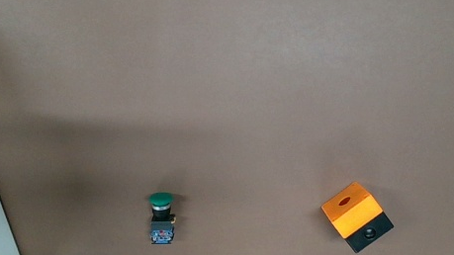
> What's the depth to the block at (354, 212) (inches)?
~22.3 inches.
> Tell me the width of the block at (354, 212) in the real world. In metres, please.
~0.071 metres.
